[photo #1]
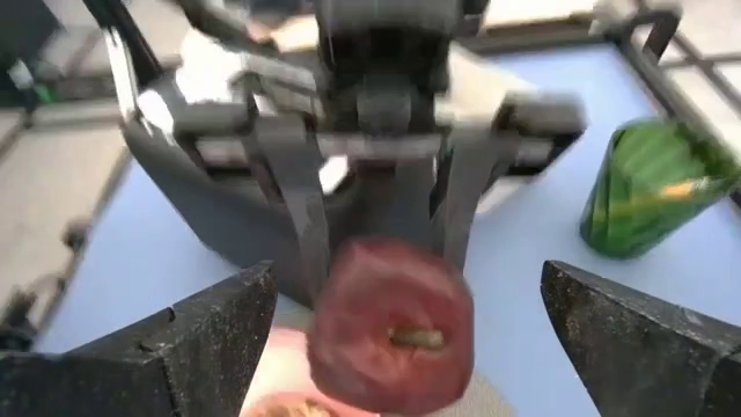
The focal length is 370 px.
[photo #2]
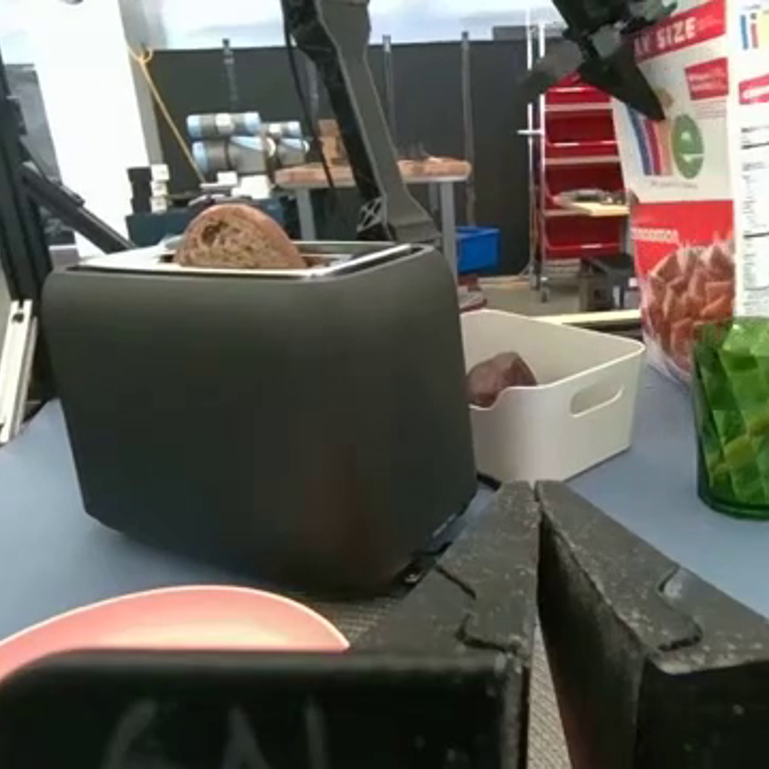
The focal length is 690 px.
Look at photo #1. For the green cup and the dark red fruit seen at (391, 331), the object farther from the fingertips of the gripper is the green cup.
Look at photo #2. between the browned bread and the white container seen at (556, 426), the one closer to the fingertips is the browned bread.
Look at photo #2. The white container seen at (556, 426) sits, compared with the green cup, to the left in the photo.
